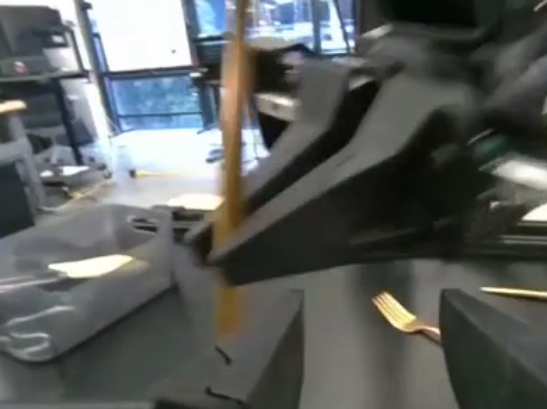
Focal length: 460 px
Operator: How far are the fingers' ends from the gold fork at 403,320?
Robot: 32.6 centimeters
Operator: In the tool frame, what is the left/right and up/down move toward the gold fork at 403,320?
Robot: 5.6 centimeters right; 16.7 centimeters down
